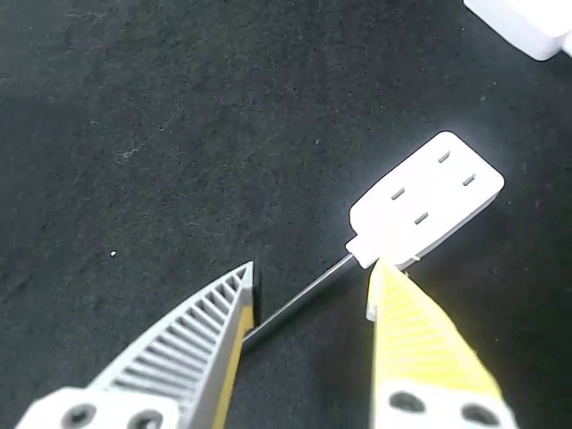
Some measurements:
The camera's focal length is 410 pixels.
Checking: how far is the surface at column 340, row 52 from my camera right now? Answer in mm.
194 mm.

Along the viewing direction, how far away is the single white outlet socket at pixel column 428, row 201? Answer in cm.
14.3 cm.

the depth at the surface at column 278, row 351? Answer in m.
0.155 m.

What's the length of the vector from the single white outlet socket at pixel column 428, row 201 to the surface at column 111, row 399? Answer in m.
0.114 m.

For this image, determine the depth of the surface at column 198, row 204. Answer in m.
0.183 m.

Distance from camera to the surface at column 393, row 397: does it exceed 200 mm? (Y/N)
N.

